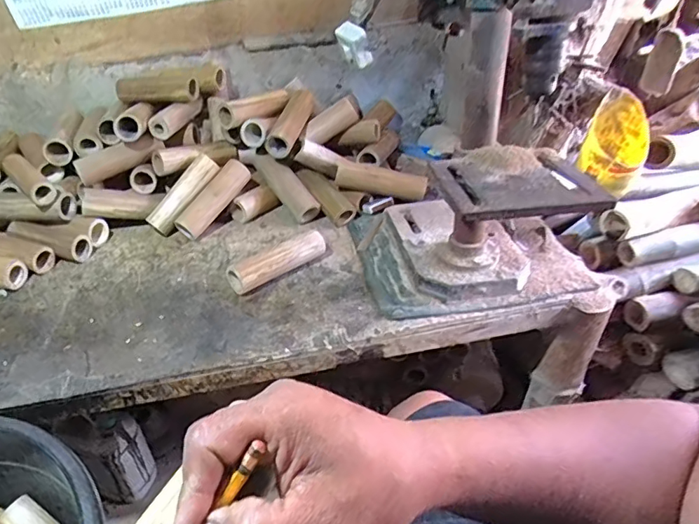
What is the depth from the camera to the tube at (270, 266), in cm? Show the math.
Edge pixels: (229, 285), (324, 238)
Actual size across the view ~ 18.4 cm
Apparent size = sqrt((324 - 229)**2 + (285 - 238)**2) = 106 px
Focal length ~ 500 px
Distance from the camera = focal length * actual size / apparent size = 500 * 18.4 / 106 = 86.8 cm
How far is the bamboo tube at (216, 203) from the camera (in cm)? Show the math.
Edge pixels: (244, 164), (183, 233)
Actual size across the view ~ 18.6 cm
Apparent size = sqrt((244 - 183)**2 + (233 - 164)**2) = 92 px
Distance from the camera = focal length * actual size / apparent size = 500 * 18.6 / 92 = 101.1 cm
